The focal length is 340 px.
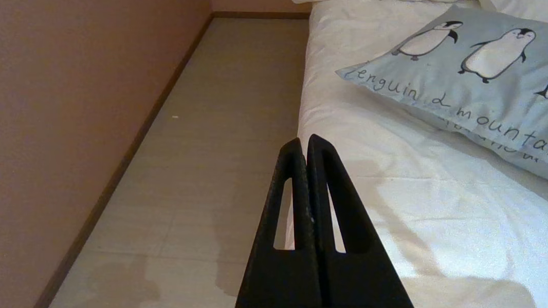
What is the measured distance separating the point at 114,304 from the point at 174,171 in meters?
0.526

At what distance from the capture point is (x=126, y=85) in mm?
1331

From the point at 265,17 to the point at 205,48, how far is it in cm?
53.4

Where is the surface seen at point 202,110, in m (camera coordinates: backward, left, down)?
(-1.607, 0.339, -0.205)

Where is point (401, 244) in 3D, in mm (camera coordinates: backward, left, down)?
(-448, -172, 122)

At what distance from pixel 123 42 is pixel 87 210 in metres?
0.643

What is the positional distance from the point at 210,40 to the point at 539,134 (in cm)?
191.2

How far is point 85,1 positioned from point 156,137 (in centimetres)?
59.0

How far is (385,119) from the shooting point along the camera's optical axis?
0.621 metres

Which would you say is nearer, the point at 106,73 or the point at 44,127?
the point at 44,127

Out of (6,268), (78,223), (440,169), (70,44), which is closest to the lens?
(440,169)

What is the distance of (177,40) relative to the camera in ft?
5.871

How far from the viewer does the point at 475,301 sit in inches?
16.28

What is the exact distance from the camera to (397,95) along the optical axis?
0.584 m

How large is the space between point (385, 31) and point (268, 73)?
0.973 metres

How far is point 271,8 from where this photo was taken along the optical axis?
235.9 centimetres

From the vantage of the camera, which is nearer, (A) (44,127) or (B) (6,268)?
(B) (6,268)

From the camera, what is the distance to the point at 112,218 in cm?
119.5

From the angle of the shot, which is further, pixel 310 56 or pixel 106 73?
pixel 106 73

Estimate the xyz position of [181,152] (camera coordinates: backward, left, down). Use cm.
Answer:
(-141.6, 38.9, -0.6)

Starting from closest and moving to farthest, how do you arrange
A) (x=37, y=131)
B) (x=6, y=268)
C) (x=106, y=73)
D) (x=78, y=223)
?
(x=6, y=268)
(x=37, y=131)
(x=78, y=223)
(x=106, y=73)

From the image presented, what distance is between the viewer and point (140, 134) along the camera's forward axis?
145.8 centimetres

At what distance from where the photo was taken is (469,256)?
0.435 metres
